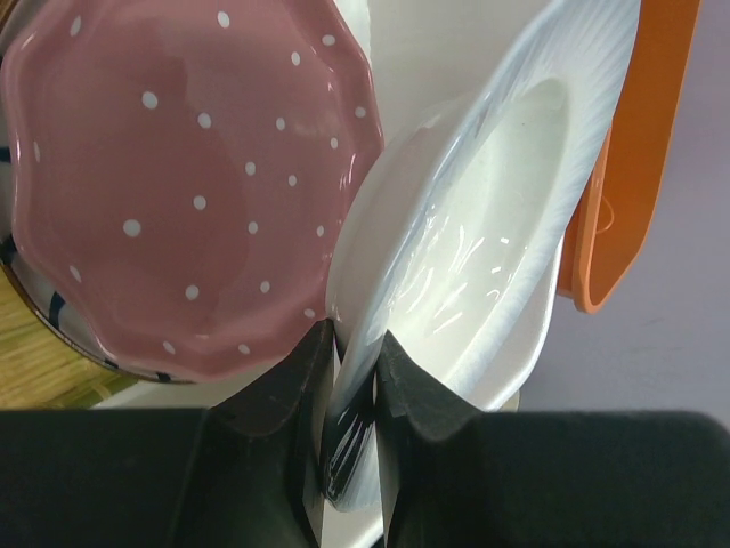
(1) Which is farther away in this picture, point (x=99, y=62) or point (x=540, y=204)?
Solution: point (x=540, y=204)
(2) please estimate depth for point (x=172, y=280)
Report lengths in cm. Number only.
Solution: 19.6
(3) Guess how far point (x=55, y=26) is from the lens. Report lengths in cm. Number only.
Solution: 13.7
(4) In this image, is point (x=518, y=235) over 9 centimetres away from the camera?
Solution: Yep.
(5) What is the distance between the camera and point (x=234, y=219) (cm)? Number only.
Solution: 21.6
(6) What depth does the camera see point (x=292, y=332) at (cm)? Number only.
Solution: 25.2
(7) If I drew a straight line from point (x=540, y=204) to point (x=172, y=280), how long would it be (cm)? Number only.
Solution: 16.5
